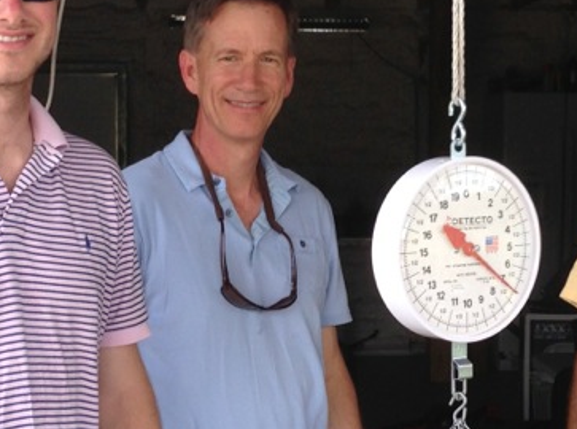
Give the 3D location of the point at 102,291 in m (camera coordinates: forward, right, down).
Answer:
(1.84, -0.28, 0.12)

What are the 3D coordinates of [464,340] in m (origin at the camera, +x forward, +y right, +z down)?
(1.76, 0.26, 0.19)

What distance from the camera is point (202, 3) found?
2289 millimetres

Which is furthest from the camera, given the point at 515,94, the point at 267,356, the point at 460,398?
the point at 515,94

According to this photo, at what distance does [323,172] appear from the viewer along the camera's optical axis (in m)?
9.77

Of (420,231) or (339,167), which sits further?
(339,167)

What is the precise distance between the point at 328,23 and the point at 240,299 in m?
7.24

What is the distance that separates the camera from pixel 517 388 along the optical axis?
8.26m

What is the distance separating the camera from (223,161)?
2293mm

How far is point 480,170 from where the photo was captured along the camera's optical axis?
1.76m

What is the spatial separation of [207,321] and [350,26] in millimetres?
7291

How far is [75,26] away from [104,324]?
8.13 m

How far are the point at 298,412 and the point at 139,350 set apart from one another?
13.0 inches

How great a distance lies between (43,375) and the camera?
1691mm

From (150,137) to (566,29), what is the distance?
11.6 feet

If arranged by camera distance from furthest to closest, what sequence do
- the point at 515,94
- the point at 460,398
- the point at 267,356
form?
the point at 515,94
the point at 267,356
the point at 460,398

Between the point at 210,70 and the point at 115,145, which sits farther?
the point at 115,145

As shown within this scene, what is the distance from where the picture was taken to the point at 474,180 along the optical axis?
176cm

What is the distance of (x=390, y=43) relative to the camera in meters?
9.84

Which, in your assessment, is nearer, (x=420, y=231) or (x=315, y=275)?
(x=420, y=231)

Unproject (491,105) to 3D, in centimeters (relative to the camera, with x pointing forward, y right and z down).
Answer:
(960, 164, -88)

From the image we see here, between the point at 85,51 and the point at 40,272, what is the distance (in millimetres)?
8199

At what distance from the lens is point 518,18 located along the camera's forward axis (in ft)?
32.2
